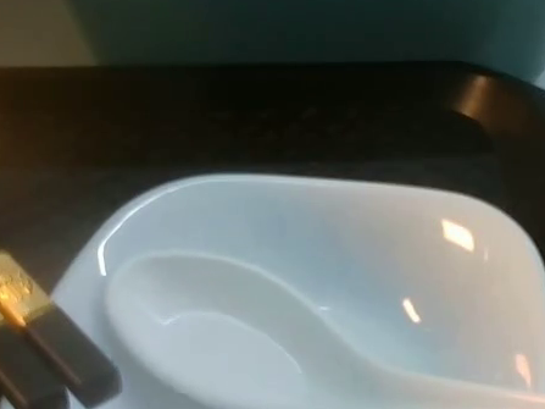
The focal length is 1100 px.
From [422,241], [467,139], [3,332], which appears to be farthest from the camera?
[467,139]

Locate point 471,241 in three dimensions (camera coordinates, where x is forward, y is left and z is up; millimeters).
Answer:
(303, -55, -10)

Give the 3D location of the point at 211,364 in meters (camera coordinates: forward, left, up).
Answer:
(0.295, 0.016, -0.042)

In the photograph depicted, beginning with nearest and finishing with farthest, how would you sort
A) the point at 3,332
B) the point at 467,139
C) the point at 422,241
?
1. the point at 3,332
2. the point at 422,241
3. the point at 467,139

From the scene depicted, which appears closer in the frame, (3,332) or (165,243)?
(3,332)

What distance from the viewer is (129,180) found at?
1.264 ft

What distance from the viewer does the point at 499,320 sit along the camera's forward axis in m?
0.29

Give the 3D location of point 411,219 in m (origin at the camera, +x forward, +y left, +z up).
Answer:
(0.313, -0.039, -0.004)

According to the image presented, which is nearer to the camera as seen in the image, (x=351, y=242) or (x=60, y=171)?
(x=351, y=242)

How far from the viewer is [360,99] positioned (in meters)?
0.41

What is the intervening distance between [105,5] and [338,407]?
7.17 inches

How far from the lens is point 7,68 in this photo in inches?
16.38

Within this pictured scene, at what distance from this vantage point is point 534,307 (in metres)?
0.28

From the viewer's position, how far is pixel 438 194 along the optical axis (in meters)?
0.31

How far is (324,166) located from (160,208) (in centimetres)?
8.1

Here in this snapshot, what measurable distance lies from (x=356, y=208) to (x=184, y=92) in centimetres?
11.4

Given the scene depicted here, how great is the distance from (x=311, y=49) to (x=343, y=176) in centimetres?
5.7

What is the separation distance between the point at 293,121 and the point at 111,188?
69 mm

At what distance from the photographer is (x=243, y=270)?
0.31 m

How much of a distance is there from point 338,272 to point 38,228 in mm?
105

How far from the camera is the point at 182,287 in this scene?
12.21 inches

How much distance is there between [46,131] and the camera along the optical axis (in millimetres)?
405
